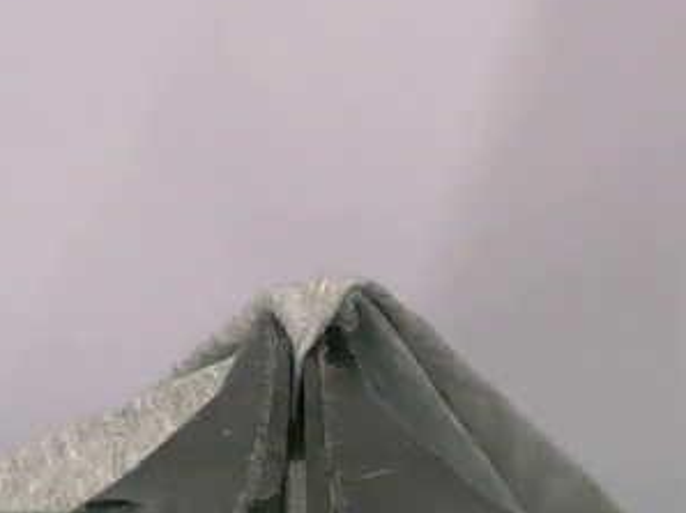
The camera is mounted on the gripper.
The camera is separated from the spot at pixel (498,171) by 23.9 inches.
The camera is separated from the spot at pixel (530,146) by 23.4 inches.
The camera is separated from the spot at pixel (157,150) by 25.1 inches.
